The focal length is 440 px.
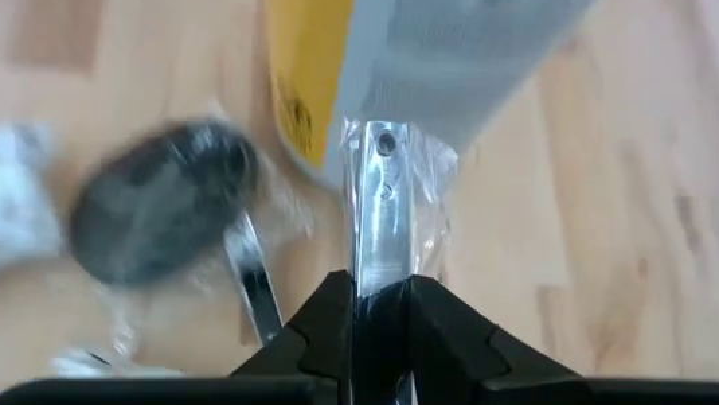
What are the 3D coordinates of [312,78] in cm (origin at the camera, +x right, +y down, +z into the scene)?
(-1.6, -4.3, 15.2)

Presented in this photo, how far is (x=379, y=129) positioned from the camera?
102 mm

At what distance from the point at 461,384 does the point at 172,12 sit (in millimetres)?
267

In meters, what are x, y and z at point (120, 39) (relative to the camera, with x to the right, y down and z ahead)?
(-0.137, -0.093, 0.245)

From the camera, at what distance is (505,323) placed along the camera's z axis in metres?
0.229

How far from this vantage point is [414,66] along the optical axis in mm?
125

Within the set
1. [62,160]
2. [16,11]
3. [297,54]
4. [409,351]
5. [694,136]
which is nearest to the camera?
[409,351]

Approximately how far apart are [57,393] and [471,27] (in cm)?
10.9

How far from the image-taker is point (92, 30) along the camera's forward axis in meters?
0.244

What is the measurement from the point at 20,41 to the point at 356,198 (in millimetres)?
248

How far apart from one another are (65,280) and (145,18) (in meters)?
0.155

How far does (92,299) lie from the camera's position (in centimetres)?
20.0

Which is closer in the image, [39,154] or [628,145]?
[39,154]

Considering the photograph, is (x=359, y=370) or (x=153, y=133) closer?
(x=359, y=370)

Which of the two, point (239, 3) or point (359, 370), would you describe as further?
point (239, 3)

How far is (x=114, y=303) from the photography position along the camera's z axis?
20.1cm

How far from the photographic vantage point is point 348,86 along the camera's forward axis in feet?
0.464

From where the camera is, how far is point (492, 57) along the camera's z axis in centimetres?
12.2

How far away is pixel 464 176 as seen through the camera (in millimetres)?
251

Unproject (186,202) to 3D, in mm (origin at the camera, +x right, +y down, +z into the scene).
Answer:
(-81, 0, 201)

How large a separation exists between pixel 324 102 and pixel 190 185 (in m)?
0.087

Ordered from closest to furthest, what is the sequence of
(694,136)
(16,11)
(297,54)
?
(297,54) < (16,11) < (694,136)

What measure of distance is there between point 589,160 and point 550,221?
0.162ft
